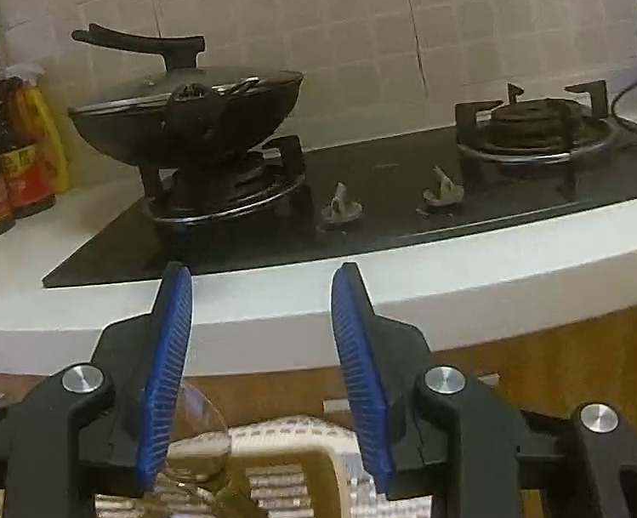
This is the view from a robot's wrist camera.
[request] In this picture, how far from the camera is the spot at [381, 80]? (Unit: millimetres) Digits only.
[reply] 865
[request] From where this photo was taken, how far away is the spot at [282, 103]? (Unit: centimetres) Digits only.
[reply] 59.9
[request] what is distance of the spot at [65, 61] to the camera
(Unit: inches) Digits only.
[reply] 34.5
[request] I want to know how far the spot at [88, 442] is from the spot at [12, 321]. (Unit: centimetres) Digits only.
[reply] 42.8
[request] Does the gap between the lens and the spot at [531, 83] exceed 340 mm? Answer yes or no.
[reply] Yes.
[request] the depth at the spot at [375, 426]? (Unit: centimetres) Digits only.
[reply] 8.5
